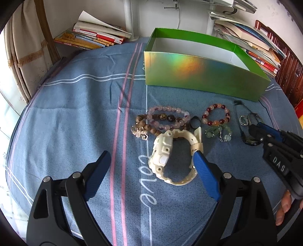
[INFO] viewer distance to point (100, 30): 28.7 cm
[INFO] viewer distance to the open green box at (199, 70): 17.3 cm
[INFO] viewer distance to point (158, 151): 11.0 cm
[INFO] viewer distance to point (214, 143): 15.1 cm
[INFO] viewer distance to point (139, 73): 24.5 cm
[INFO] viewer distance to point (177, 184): 11.6 cm
